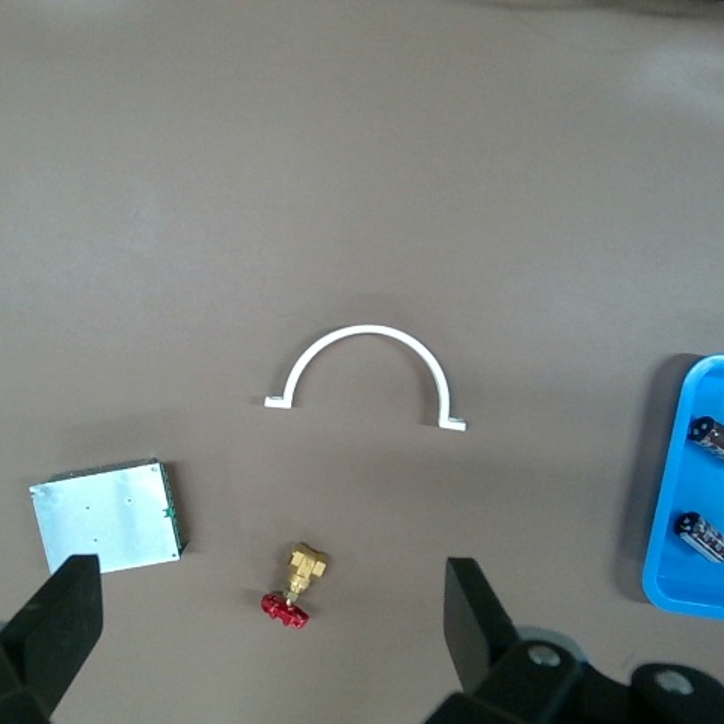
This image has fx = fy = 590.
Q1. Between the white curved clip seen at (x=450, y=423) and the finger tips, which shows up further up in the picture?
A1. The white curved clip seen at (x=450, y=423).

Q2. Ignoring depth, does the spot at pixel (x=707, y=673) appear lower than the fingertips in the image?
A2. Yes.

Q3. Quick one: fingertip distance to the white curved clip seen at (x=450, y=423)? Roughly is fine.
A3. About 43 cm.

